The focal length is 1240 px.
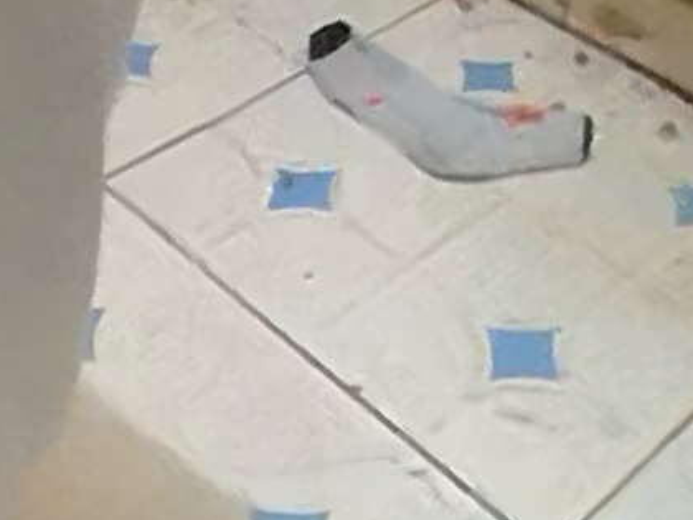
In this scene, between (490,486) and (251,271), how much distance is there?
0.528 ft

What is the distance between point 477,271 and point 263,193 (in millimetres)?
122

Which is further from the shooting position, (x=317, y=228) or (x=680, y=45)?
(x=680, y=45)

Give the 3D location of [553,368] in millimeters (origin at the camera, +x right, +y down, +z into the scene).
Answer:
(95, 50, 573)

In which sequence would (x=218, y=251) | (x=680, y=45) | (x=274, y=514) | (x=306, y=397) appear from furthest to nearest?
(x=680, y=45) > (x=218, y=251) > (x=306, y=397) > (x=274, y=514)

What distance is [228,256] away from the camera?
0.614m

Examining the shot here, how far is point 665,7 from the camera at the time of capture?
70.0 cm

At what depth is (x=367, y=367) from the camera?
0.569 meters

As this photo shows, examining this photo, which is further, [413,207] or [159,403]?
[413,207]

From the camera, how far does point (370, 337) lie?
581 millimetres

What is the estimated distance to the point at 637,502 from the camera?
0.523 metres

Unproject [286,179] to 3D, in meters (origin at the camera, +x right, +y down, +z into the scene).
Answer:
(-0.032, -0.043, 0.661)

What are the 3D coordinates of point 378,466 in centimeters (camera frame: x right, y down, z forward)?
(1.4, 8.8, 53.0)

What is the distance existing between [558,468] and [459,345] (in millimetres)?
80

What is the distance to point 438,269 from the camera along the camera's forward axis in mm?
615

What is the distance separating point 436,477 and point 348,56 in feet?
0.919

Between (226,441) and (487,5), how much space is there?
369 mm

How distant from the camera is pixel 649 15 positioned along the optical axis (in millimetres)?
710

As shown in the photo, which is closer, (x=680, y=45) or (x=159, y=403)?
(x=159, y=403)

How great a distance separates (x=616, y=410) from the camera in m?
0.556

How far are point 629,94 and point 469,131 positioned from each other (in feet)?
0.371

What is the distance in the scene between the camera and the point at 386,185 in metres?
0.659

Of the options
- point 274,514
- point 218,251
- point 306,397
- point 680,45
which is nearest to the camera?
point 274,514
